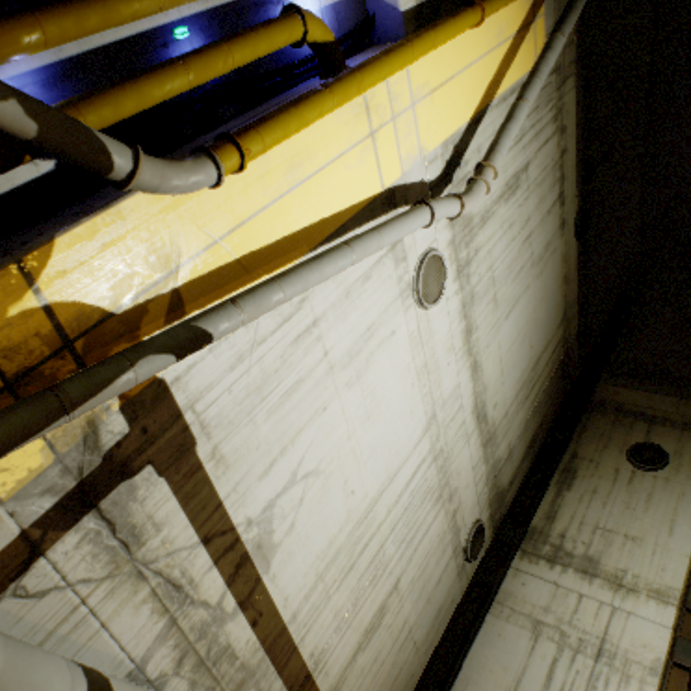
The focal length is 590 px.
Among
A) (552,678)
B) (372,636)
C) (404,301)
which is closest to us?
(404,301)

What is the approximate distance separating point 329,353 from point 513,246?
17.5 ft

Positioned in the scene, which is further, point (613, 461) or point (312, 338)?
point (613, 461)

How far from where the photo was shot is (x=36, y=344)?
3.87 meters

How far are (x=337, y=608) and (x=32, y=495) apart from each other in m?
4.72

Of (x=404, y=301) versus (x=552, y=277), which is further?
(x=552, y=277)

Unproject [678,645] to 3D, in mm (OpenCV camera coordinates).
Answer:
(5420, 4894, 9697)

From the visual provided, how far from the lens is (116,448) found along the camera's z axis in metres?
4.49

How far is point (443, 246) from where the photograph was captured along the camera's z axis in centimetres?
833

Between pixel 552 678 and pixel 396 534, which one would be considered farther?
pixel 552 678

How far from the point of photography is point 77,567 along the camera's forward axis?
4371 mm

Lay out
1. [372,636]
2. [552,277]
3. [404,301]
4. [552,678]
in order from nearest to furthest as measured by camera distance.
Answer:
[404,301], [372,636], [552,678], [552,277]

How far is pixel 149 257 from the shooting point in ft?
14.7

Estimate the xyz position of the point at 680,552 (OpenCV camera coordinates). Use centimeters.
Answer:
(629, 390, 1123)

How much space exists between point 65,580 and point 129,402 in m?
1.38

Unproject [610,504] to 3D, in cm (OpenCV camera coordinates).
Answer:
(550, 332, 1243)

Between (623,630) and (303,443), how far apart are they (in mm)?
7611

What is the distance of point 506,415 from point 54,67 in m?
9.64

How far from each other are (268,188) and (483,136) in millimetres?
4672

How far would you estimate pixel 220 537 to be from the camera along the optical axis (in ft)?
18.3

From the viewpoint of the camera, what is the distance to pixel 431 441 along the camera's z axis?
905 cm

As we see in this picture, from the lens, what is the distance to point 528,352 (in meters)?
12.1

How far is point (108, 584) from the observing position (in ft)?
15.2
